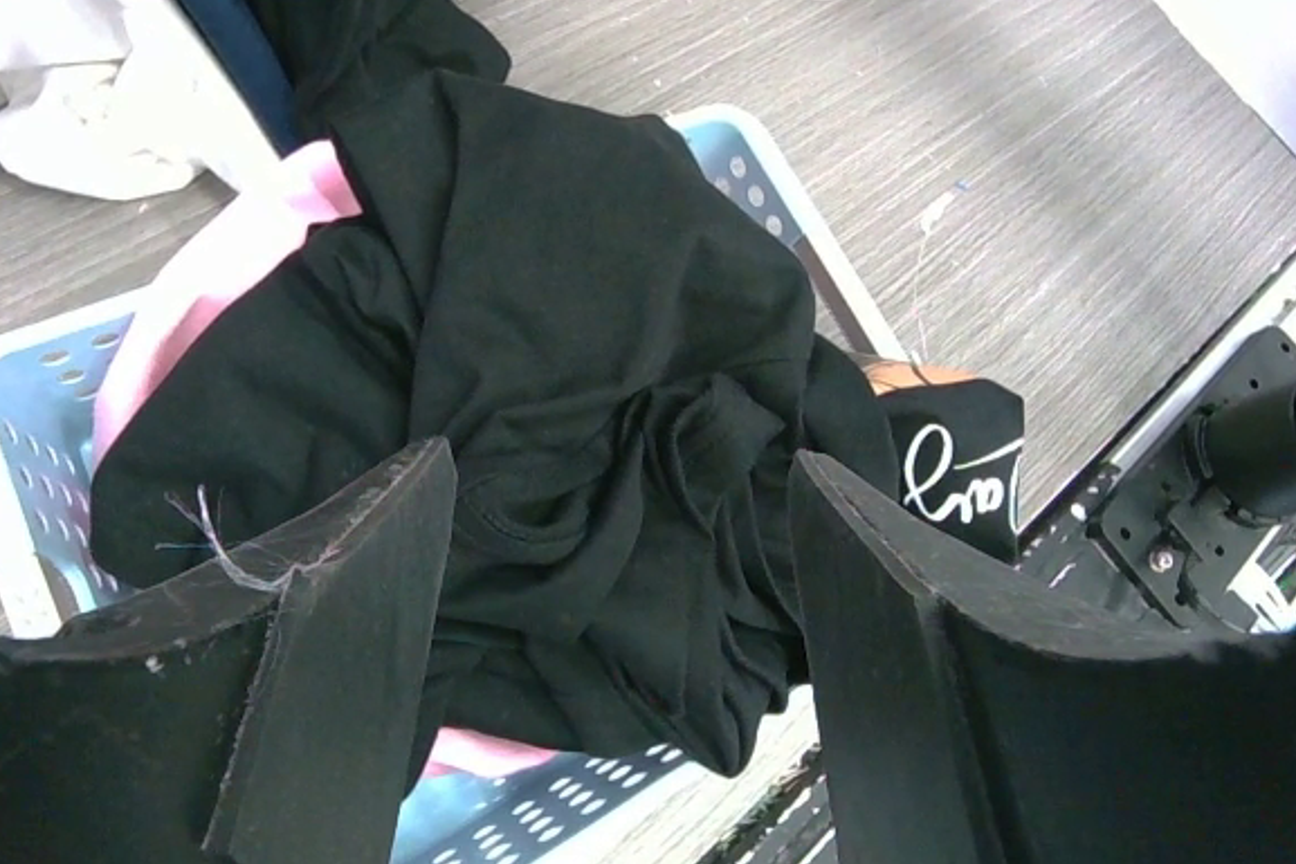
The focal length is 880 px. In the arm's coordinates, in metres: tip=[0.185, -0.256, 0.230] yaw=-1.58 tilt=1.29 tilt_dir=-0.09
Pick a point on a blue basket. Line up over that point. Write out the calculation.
Blue basket: at (14, 407)
Spot straight below the gripper: (538, 550)
Gap right in the image ≈ -0.151 m
Gap up in the image ≈ 0.048 m
Image right, in the arm's axes = (cos(yaw), sin(yaw)) = (cos(-1.58), sin(-1.58)) = (-0.009, -1.000)
Image up, in the arm's axes = (-sin(yaw), cos(yaw)) = (1.000, -0.009)
Move = gap right × image right + gap up × image up = -0.151 × (-0.009, -1.000) + 0.048 × (1.000, -0.009) = (0.049, 0.151) m
Goal = tip + move = (0.185, -0.256) + (0.049, 0.151) = (0.234, -0.105) m
Distance to move = √(0.049² + 0.151²) = 0.159 m
Lined up before the move (within 0.02 m)? 0.159 ≥ 0.02, so no
